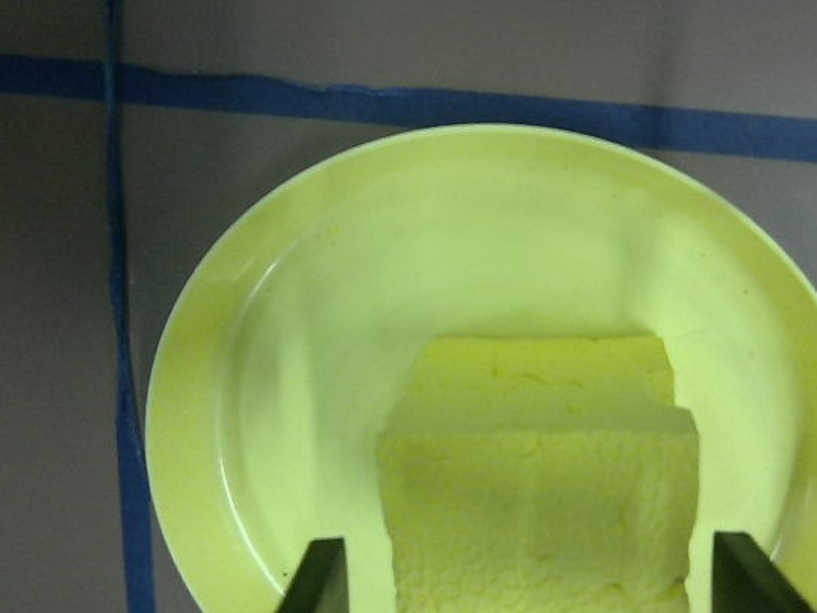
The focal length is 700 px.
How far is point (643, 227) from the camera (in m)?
0.185
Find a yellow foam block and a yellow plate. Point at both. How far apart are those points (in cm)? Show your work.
Yellow foam block: at (543, 504), depth ≈ 14.8 cm
Yellow plate: at (289, 383), depth ≈ 21.0 cm
Offset in the image plane ≈ 7.3 cm
Depth offset = 21.0 - 14.8 = 6.2 cm
Total distance = √(offset in the image plane² + depth offset²) = √(7.3² + 6.2²) = 9.6 cm
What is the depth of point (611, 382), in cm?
17.2
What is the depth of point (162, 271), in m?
0.208
